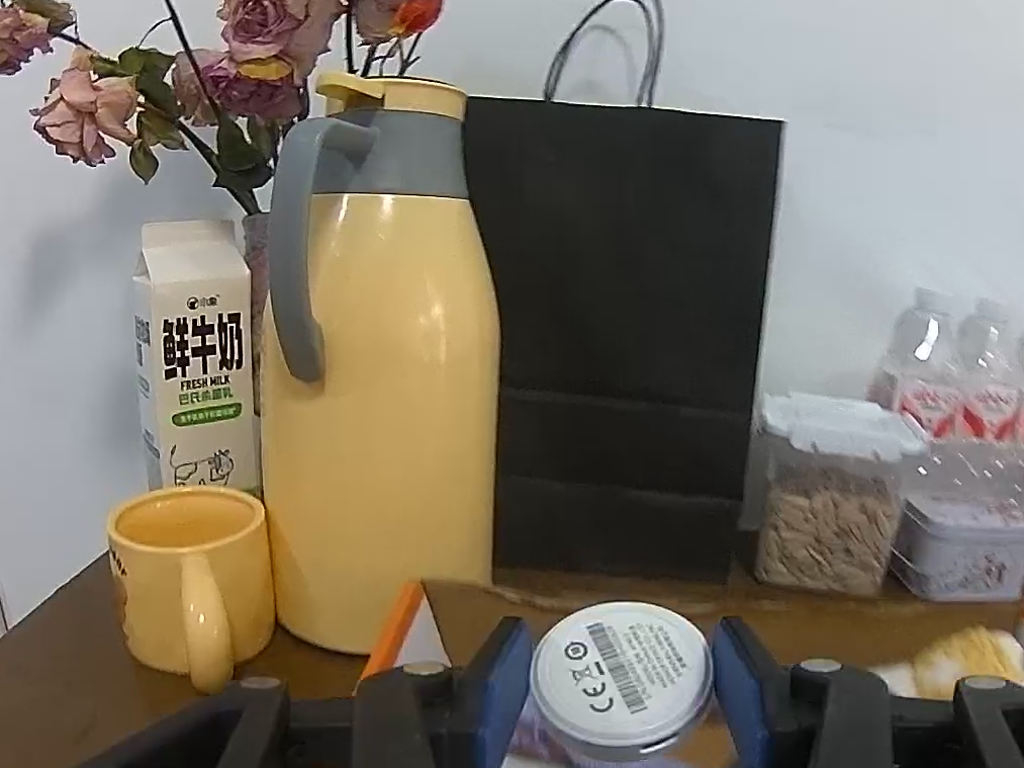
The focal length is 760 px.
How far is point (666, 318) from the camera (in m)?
0.501
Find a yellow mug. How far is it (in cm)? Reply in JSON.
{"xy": [188, 551], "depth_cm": 32.8}
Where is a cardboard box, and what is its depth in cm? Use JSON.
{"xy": [194, 364], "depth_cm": 43.2}
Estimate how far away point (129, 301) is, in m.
0.587
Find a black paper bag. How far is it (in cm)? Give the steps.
Position in the image: (627, 228)
Edge pixels: (593, 571), (625, 108)
Apparent span = √((625 − 593)² + (571 − 108)²) = 464 px
True span ≈ 32.5 cm
Distance from the camera = focal length × true span / apparent span = 760 × 32.5 / 464 = 53.2 cm
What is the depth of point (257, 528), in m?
0.371
